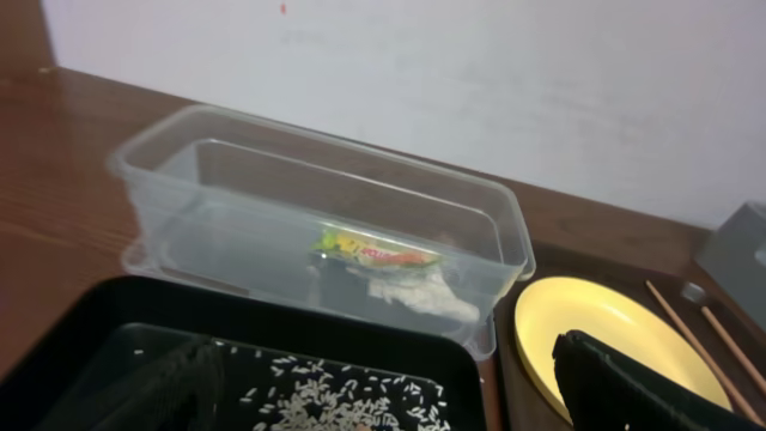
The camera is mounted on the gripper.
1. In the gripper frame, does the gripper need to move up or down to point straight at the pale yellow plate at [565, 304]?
down
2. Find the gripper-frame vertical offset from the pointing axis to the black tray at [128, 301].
down: 9.9 centimetres
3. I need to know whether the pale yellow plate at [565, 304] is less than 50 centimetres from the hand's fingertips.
yes
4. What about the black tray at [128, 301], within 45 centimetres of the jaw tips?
yes
